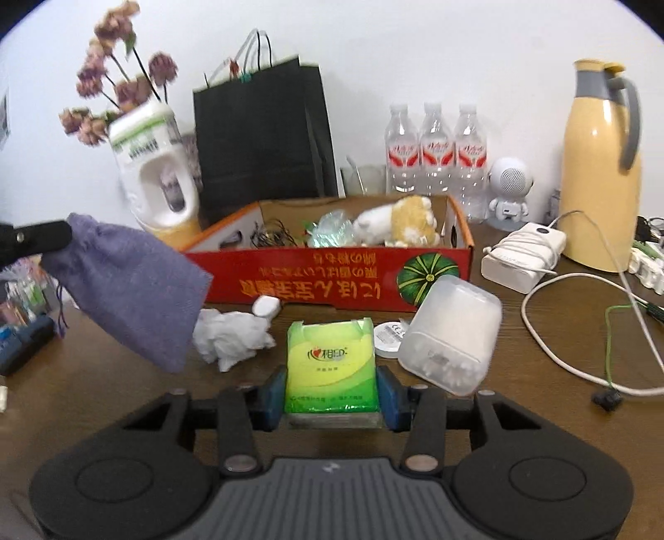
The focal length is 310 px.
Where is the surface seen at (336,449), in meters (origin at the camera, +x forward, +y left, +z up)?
(0.179, -0.002, -0.094)

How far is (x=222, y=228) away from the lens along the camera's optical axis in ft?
1.39

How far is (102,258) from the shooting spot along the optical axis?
15.5 cm

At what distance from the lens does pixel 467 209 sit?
519mm

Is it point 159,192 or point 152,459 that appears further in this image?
point 159,192

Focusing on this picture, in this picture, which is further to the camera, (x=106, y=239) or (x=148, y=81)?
(x=148, y=81)

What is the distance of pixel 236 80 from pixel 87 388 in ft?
1.80

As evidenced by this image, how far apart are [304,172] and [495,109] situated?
1.246ft

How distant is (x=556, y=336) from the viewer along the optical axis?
23.3 centimetres

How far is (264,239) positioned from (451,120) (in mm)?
406

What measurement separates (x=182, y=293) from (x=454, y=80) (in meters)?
0.57

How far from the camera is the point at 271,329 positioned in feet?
0.99

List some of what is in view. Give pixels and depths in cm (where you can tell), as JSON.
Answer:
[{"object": "purple pouch", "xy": [128, 290], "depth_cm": 16.4}, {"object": "plastic cotton-swab case", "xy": [450, 332], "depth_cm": 20.1}, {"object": "cardboard box", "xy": [332, 271], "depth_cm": 29.4}, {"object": "green tissue pack", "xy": [329, 365], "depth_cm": 12.7}, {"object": "wooden table", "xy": [539, 415]}]

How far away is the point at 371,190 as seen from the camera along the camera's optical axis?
56.9 centimetres

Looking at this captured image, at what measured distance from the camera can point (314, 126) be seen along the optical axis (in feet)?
1.62

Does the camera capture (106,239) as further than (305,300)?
No

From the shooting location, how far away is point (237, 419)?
0.07 metres

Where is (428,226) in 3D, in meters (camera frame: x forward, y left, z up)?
(0.360, -0.117, 0.090)
